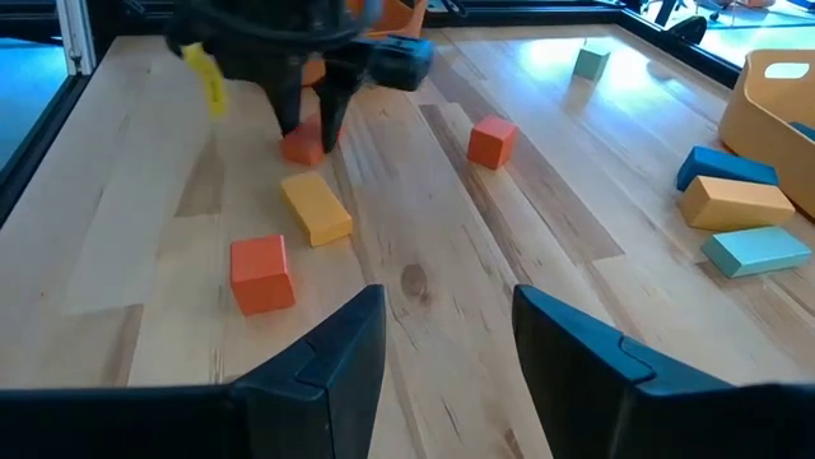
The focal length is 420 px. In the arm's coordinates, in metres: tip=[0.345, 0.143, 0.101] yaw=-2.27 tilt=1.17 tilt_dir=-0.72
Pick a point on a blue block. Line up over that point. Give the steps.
Blue block: at (754, 250)
Going straight down, the gripper lands at: (428, 453)
Offset right in the picture ≈ 0.225 m
Offset up in the picture ≈ 0.128 m
Picture right, in the arm's axes = (cos(yaw), sin(yaw)) = (cos(-2.27), sin(-2.27)) = (-0.644, -0.765)
Picture up, in the arm's axes = (-sin(yaw), cos(yaw)) = (0.765, -0.644)
Move = offset right · picture right + offset up · picture up = 0.225 · (-0.644, -0.765) + 0.128 · (0.765, -0.644) = (-0.047, -0.255) m
Target = tip + move = (0.345, 0.143) + (-0.047, -0.255) = (0.298, -0.112) m
Length of the move = √((-0.047)² + (-0.255)²) = 0.259 m
Lined up already (within 0.02 m)? 0.259 ≥ 0.02, so no
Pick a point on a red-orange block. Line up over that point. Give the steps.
Red-orange block: at (259, 267)
Going straight down, the gripper lands at: (428, 453)
Offset right in the picture ≈ -0.090 m
Offset up in the picture ≈ 0.079 m
Picture right, in the arm's axes = (cos(yaw), sin(yaw)) = (cos(-2.27), sin(-2.27)) = (-0.644, -0.765)
Picture up, in the arm's axes = (-sin(yaw), cos(yaw)) = (0.765, -0.644)
Move = offset right · picture right + offset up · picture up = -0.090 · (-0.644, -0.765) + 0.079 · (0.765, -0.644) = (0.118, 0.018) m
Target = tip + move = (0.345, 0.143) + (0.118, 0.018) = (0.463, 0.161) m
Length of the move = √(0.118² + 0.018²) = 0.119 m
Lined up already (within 0.02 m)? 0.119 ≥ 0.02, so no
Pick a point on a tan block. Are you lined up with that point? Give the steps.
Tan block: at (726, 204)
Going straight down, the gripper lands at: (428, 453)
Offset right in the picture ≈ 0.218 m
Offset up in the picture ≈ 0.163 m
Picture right, in the arm's axes = (cos(yaw), sin(yaw)) = (cos(-2.27), sin(-2.27)) = (-0.644, -0.765)
Picture up, in the arm's axes = (-sin(yaw), cos(yaw)) = (0.765, -0.644)
Move = offset right · picture right + offset up · picture up = 0.218 · (-0.644, -0.765) + 0.163 · (0.765, -0.644) = (-0.016, -0.272) m
Target = tip + move = (0.345, 0.143) + (-0.016, -0.272) = (0.329, -0.129) m
Length of the move = √((-0.016)² + (-0.272)²) = 0.272 m
Lined up (within 0.02 m)? 0.272 ≥ 0.02, so no
